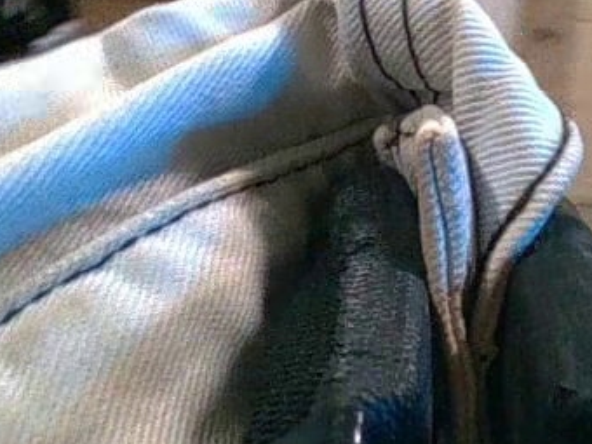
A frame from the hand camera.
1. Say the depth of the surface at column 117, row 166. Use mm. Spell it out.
eighty-five millimetres
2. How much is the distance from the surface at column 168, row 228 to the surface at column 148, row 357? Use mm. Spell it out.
fifteen millimetres
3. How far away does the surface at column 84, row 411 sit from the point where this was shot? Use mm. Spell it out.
seventy-six millimetres
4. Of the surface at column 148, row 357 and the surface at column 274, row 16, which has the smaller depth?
the surface at column 148, row 357
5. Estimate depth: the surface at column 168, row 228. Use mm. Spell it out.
eighty-five millimetres
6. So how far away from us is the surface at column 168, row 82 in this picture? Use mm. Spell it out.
eighty-eight millimetres
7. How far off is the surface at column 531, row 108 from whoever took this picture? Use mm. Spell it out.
seventy millimetres
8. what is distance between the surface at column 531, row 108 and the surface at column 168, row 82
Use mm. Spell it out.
forty-four millimetres
